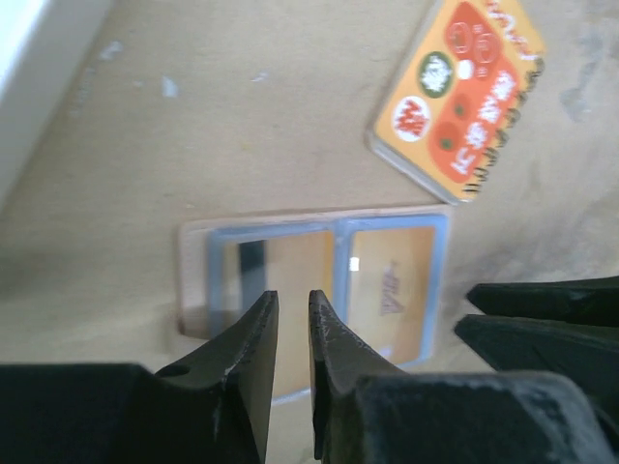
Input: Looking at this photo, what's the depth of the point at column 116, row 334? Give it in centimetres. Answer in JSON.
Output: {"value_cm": 15.6}
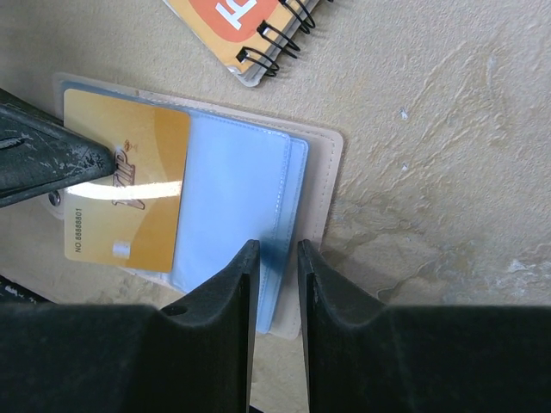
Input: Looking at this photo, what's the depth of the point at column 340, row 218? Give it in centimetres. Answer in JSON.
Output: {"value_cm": 14.6}
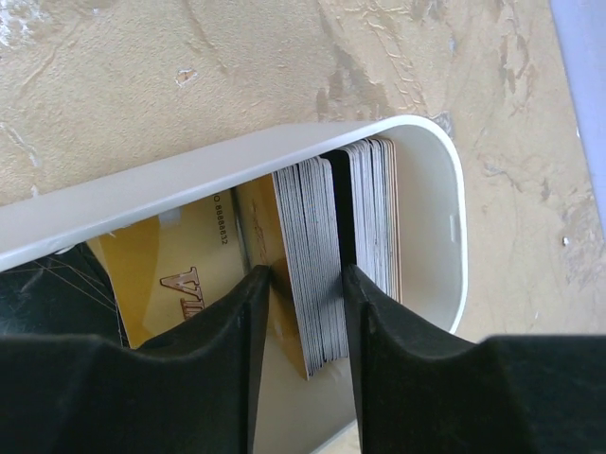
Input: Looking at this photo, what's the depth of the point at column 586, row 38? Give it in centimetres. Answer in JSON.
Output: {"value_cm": 30.5}
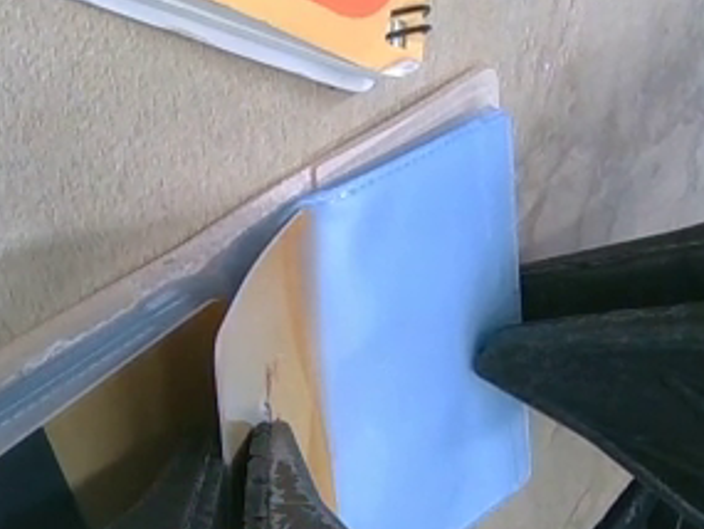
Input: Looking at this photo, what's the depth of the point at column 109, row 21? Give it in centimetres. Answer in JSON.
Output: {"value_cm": 13.2}
